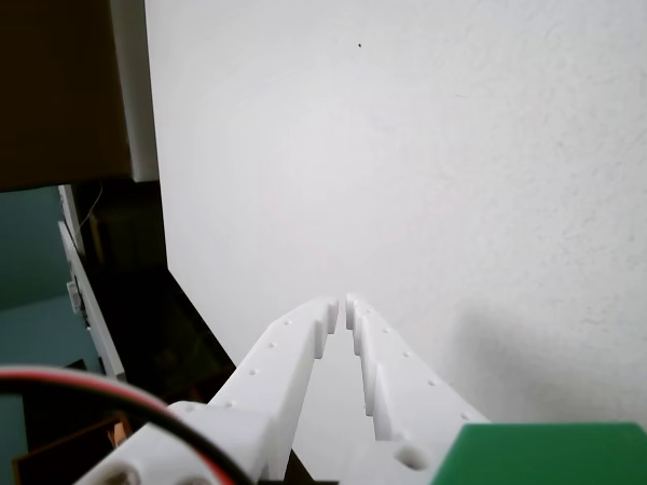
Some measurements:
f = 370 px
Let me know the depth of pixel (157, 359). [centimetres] Approximately 265.8 centimetres
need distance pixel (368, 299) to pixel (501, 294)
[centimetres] Approximately 7.8 centimetres
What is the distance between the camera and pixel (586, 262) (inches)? Approximately 4.7 inches
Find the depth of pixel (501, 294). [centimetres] Approximately 14.5 centimetres
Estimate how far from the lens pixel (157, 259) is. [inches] Approximately 116.7 inches
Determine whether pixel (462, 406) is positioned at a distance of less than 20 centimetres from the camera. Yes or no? Yes
